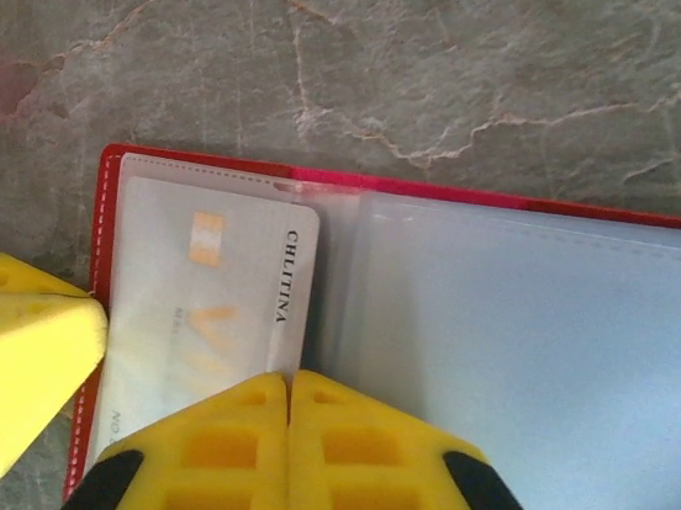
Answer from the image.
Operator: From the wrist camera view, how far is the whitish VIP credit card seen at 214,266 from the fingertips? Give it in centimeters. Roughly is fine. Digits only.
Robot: 3
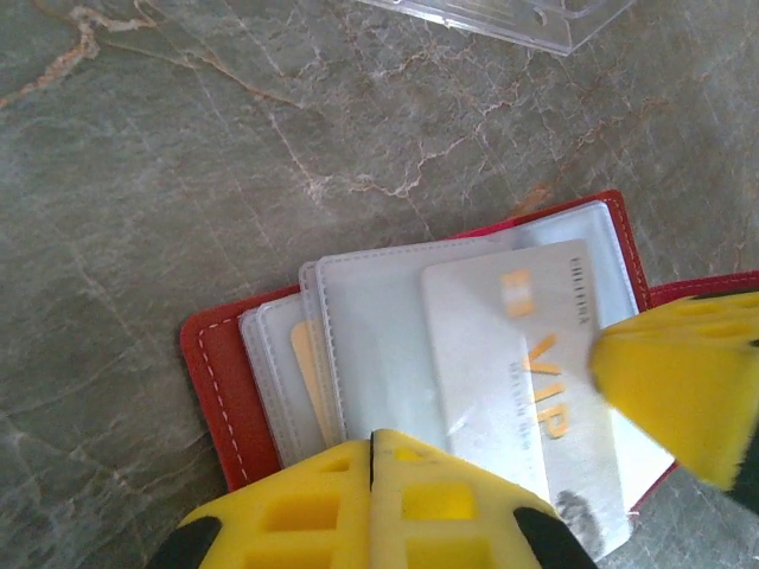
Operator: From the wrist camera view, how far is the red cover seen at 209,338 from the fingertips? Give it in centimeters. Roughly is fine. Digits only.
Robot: 4
